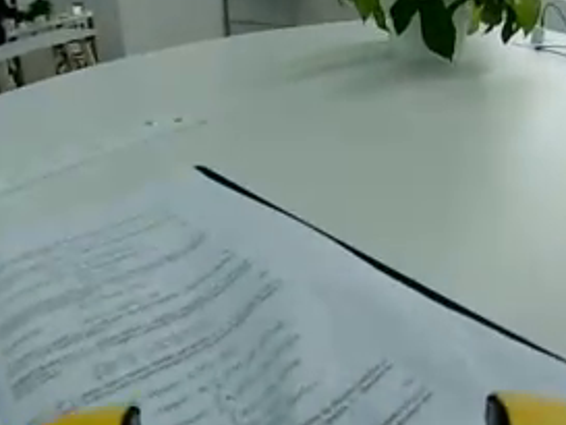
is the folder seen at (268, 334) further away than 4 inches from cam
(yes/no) yes
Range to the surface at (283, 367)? Relative to the camera, the surface at (283, 367) sits at a depth of 6 inches.
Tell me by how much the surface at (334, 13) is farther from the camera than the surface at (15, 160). The depth gap between the surface at (15, 160) and the farther surface at (334, 13) is 92 inches.
